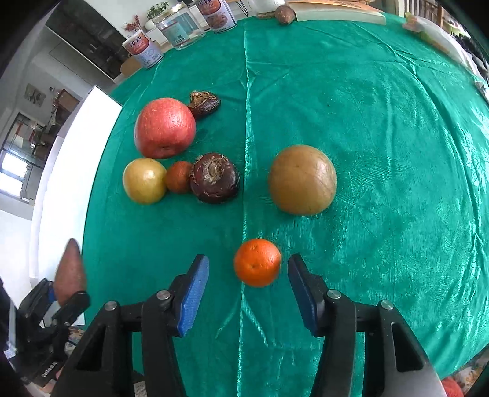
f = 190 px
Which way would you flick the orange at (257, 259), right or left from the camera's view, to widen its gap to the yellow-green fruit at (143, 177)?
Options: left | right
right

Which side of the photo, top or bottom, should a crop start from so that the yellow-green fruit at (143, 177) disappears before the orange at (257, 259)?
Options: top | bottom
top

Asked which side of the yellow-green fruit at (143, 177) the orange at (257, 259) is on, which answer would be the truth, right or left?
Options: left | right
right

